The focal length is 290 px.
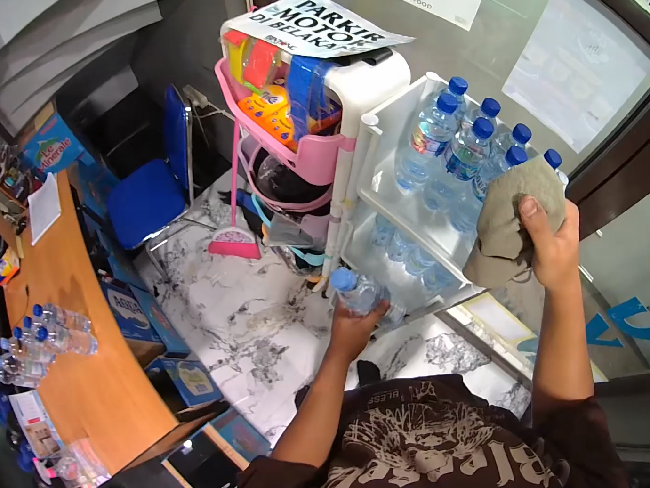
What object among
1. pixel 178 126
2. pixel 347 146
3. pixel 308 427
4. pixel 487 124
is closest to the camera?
pixel 487 124

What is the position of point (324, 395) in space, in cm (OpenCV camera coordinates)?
(-0.3, 23.4, 40.6)

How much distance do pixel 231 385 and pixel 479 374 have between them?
4.625ft

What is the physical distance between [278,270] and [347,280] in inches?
47.93

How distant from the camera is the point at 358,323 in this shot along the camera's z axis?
0.438 m

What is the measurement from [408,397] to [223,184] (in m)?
1.749

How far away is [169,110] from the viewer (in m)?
1.019

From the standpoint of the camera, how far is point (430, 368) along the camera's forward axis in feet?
4.671

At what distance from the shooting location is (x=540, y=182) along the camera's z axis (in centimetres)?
19.5

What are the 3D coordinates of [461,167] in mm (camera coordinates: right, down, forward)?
(214, -121, 410)

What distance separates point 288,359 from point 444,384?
3.497ft

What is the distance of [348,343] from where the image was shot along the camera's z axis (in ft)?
1.410

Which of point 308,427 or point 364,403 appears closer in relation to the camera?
point 308,427

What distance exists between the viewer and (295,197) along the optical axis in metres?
0.838

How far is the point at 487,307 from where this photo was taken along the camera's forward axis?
1.126m

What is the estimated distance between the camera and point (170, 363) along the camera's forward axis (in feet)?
3.607

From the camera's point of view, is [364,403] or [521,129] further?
[364,403]

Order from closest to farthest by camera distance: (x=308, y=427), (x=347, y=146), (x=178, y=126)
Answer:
1. (x=308, y=427)
2. (x=347, y=146)
3. (x=178, y=126)

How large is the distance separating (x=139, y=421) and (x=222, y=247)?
3.635 ft

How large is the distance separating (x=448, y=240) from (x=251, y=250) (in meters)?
1.282

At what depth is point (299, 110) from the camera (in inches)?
17.61

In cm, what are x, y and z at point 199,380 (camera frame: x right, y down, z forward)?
(-59.9, 64.1, 117.7)
